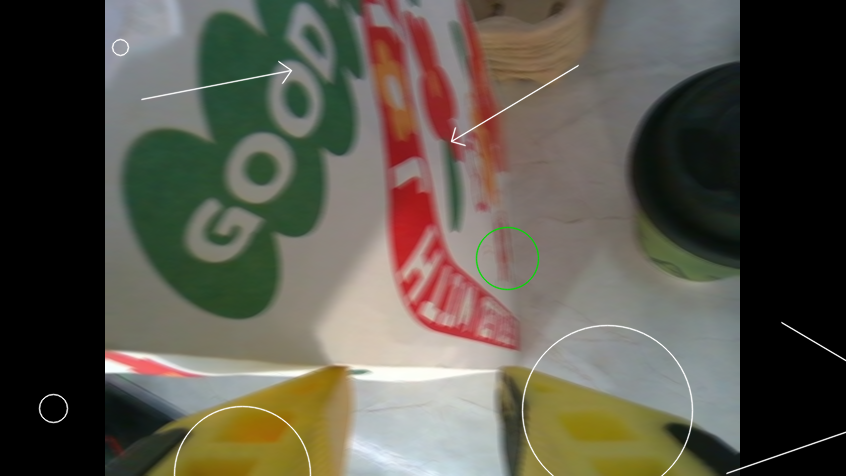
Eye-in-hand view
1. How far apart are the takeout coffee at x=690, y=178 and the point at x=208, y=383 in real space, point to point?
39.7 centimetres
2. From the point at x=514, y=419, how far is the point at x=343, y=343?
3.9 centimetres
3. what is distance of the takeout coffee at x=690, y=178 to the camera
14.8 centimetres
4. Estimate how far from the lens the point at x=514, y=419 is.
7.8 centimetres
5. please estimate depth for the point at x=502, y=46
25.7 centimetres
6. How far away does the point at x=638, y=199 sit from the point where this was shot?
16.9 centimetres
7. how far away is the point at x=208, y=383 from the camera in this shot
35.8 centimetres
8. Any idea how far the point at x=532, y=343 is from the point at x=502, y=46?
20.1 centimetres
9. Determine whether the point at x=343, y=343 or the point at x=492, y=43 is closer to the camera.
The point at x=343, y=343
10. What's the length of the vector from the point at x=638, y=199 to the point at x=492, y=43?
15.1 centimetres
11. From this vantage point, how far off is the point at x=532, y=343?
26.5 centimetres
